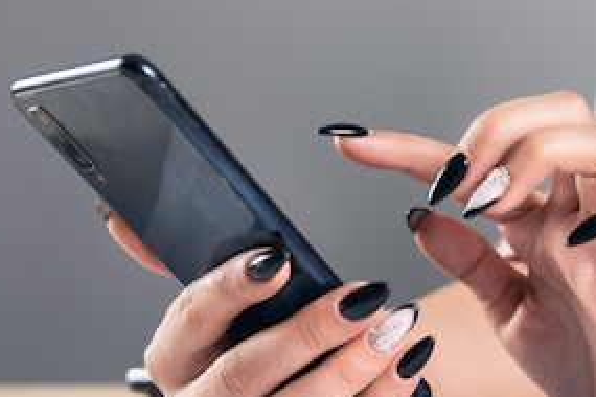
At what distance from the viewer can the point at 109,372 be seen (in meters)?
2.33

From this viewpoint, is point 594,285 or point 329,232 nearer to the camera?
point 594,285

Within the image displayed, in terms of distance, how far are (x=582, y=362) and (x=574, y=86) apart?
148 centimetres

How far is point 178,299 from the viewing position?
2.40ft

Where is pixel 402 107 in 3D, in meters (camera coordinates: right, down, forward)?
(0.18, -0.15, 2.23)

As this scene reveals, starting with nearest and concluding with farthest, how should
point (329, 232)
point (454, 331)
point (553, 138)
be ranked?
1. point (553, 138)
2. point (454, 331)
3. point (329, 232)

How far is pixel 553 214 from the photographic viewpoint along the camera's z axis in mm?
724

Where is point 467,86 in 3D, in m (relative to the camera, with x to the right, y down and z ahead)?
(0.29, -0.19, 2.22)

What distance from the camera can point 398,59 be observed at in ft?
7.39

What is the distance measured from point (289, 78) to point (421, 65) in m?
0.23

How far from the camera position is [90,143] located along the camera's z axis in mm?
714

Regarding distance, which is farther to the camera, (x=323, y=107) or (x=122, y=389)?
(x=323, y=107)

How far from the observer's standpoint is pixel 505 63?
2.22 metres

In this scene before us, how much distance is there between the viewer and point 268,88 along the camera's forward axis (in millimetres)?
2279

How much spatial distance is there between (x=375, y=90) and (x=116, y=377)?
68 cm

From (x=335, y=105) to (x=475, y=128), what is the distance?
1.59 m

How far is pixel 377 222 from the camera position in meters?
2.25

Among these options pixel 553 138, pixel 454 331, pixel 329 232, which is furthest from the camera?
pixel 329 232

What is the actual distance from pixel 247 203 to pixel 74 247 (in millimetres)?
1722

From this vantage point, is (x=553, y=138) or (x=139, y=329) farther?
(x=139, y=329)

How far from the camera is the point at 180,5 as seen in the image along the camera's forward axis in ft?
7.64

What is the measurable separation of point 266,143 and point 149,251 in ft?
4.76

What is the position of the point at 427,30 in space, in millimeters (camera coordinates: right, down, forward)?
(219, -284, 2240)
